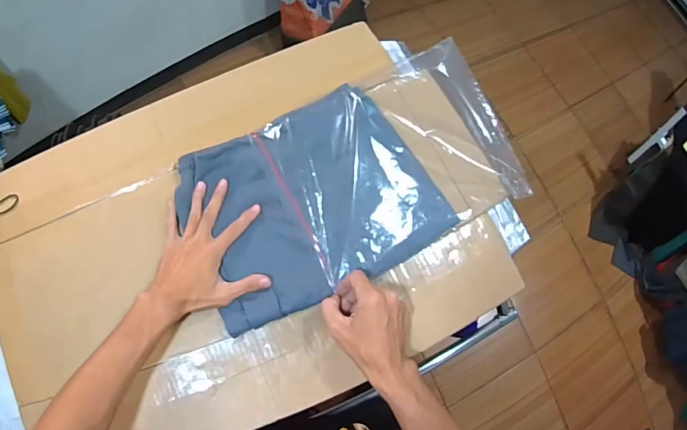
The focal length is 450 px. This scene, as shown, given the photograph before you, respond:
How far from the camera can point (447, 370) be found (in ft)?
5.033

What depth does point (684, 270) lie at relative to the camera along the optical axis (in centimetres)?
130.8

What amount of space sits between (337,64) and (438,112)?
0.580ft

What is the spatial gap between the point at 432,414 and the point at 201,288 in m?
0.318

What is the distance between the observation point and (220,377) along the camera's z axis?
0.544 metres

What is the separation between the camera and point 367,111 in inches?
24.62

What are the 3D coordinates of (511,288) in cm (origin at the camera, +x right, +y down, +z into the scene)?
(24.9, 11.2, 62.8)

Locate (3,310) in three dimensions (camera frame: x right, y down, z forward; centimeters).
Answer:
(-49.2, 16.4, 52.2)

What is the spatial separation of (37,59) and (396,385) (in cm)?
164.5

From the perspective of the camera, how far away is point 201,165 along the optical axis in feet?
1.964

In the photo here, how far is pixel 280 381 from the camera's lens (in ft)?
1.809

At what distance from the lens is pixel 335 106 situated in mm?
623

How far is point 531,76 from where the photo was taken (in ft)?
6.231

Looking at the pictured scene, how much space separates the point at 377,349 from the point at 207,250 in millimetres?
249

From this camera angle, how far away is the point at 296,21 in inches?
64.50

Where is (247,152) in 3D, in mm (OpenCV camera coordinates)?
(-131, -86, 604)
